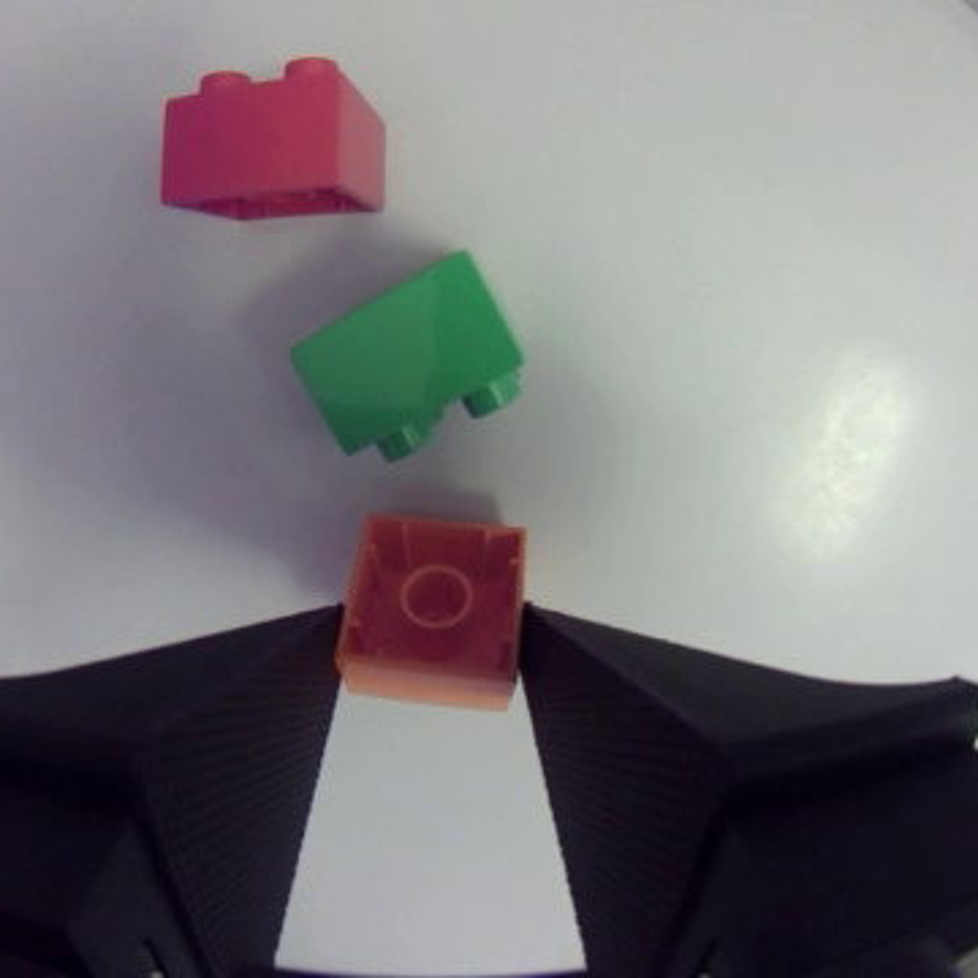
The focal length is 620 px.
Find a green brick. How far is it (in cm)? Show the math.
Position in the image: (406, 354)
Opposite edges: (325, 417), (501, 315)
Size in pixels = sqrt((501 - 325)^2 + (417 - 315)^2) = 203 px
Actual size ≈ 3.1 cm
Depth = focal length * actual size / size in pixels = 620 * 3.1 / 203 = 9.5 cm
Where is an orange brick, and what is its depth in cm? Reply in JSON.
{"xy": [430, 612], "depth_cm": 13.3}
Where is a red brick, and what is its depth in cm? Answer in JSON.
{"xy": [275, 142], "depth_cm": 8.3}
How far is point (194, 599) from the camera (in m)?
0.143
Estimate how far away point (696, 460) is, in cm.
12.0
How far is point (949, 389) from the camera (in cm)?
10.7
